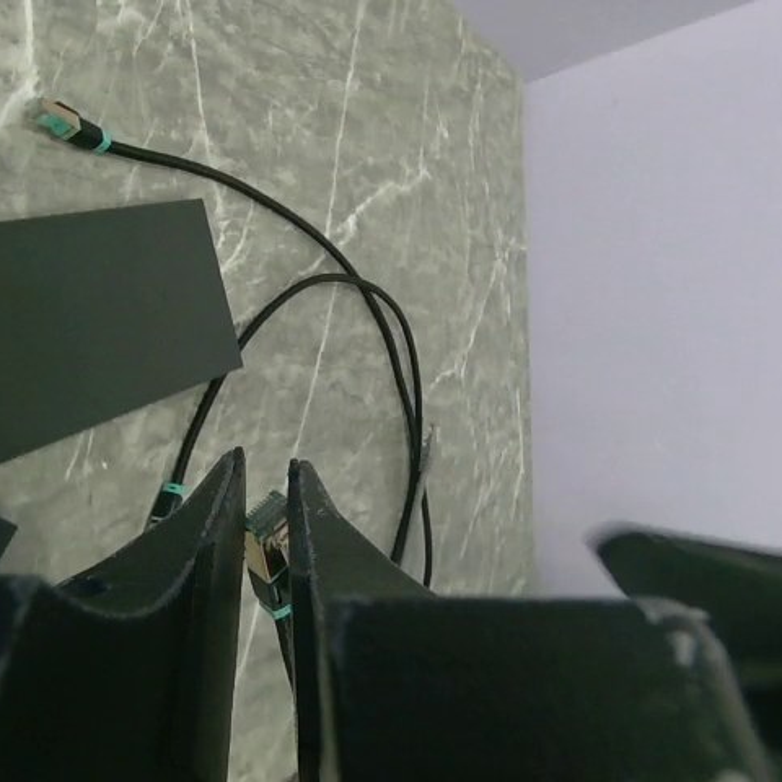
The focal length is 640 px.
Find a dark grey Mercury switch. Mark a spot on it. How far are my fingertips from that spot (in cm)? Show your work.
Where the fingertips would meet: pixel (270, 471), depth ≈ 14.9 cm
Dark grey Mercury switch: pixel (64, 321), depth ≈ 29.3 cm
Forward = object depth − fingertip depth = 29.3 − 14.9 = 14.4 cm
Right of the fingertips ≈ -10.1 cm
Down from the fingertips ≈ -5.2 cm
Total distance = √(forward² + right² + down²) = √(14.4² + (-10.1)² + (-5.2)²) = 18.3 cm
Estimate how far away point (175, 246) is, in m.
0.34
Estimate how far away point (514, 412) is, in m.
0.74
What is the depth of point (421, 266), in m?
0.59
